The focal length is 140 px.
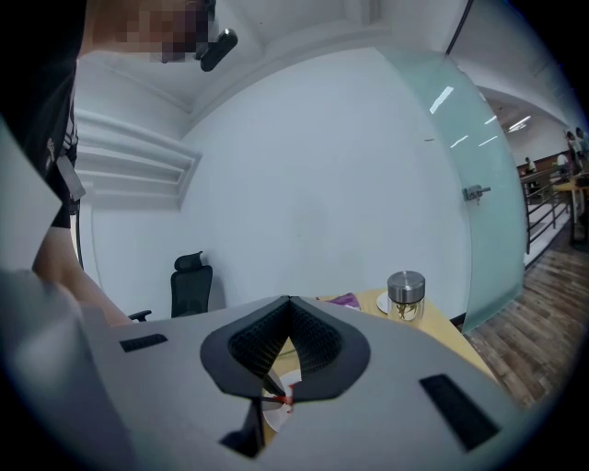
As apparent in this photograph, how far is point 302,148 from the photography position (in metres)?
0.85

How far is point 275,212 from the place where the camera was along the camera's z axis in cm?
94.0

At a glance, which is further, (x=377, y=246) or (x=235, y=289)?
(x=235, y=289)

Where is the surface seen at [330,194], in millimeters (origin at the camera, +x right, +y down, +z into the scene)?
(225, -227, 821)

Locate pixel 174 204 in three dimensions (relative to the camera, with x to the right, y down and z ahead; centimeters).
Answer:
(-136.2, -30.6, 128.0)

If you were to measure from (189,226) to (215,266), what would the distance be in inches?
21.24

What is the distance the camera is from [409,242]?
695 millimetres

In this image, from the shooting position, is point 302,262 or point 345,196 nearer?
point 345,196

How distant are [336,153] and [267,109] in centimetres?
69.5

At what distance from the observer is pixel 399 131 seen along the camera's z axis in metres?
0.64

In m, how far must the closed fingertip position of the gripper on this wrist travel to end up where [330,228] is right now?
0.77

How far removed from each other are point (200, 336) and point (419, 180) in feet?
3.46

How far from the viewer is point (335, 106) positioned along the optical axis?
0.75m

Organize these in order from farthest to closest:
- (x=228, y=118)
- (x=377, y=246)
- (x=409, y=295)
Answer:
(x=228, y=118), (x=377, y=246), (x=409, y=295)

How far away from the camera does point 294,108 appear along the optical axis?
2.738ft

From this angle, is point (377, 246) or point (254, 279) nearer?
point (377, 246)

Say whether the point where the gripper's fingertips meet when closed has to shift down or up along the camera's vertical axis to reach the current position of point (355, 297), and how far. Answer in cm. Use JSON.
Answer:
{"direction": "down", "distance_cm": 20.2}

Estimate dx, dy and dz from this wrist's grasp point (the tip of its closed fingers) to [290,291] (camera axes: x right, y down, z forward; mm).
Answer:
(-20, 376, 845)

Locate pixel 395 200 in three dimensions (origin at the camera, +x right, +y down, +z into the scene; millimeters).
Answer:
(596, -186, 705)

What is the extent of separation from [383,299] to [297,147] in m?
0.96

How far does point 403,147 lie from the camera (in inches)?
25.60

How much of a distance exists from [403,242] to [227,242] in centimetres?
127.4

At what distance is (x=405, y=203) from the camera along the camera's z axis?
2.251 ft

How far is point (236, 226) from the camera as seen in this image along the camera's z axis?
105.3 centimetres

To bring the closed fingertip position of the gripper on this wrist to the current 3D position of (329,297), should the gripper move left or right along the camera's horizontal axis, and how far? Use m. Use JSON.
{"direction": "right", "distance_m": 0.162}

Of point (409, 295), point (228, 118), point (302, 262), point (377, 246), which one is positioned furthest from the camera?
point (228, 118)

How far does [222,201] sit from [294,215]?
65.3 centimetres
